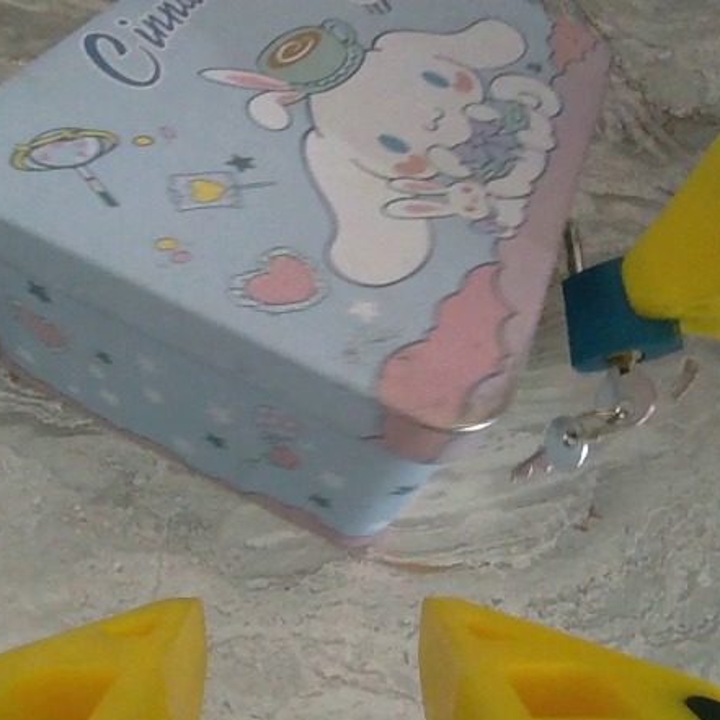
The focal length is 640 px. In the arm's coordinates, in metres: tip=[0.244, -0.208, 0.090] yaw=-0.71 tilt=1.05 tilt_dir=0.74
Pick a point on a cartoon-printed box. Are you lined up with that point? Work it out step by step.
Cartoon-printed box: pixel (265, 232)
Spot straight below the gripper: (250, 707)
Gap right in the picture ≈ -0.011 m, ignoring height (the point only appears right of the landing spot because of the viewpoint)
Gap up in the picture ≈ 0.079 m
Picture right, in the arm's axes = (cos(yaw), sin(yaw)) = (cos(-0.71), sin(-0.71)) = (0.758, -0.652)
Picture up, in the arm's axes = (-sin(yaw), cos(yaw)) = (0.652, 0.758)
Move = gap right * picture right + gap up * picture up = -0.011 * (0.758, -0.652) + 0.079 * (0.652, 0.758) = (0.043, 0.067) m
New position = tip + move = (0.244, -0.208) + (0.043, 0.067) = (0.287, -0.141) m
Length of the move = sqrt(0.043^2 + 0.067^2) = 0.080 m
Lined up (within 0.02 m)? 0.080 >= 0.02, so no
